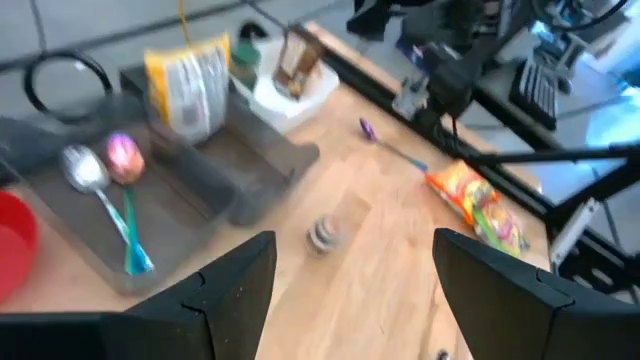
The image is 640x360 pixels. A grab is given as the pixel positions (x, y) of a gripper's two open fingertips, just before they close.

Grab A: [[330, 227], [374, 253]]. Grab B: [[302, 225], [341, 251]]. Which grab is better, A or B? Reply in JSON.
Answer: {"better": "B", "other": "finger_hits_object"}

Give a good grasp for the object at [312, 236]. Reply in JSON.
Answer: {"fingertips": [[304, 223], [340, 253]]}

